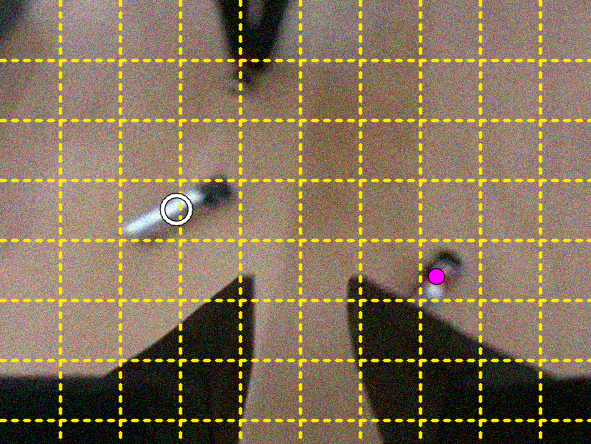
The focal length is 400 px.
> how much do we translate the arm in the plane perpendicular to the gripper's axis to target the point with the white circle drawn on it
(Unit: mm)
48 millimeters to the left, then 7 millimeters up
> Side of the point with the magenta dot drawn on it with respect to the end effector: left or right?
Right
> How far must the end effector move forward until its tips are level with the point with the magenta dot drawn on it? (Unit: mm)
Approx. 28 millimeters
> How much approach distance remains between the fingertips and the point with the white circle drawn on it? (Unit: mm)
Approx. 55 millimeters
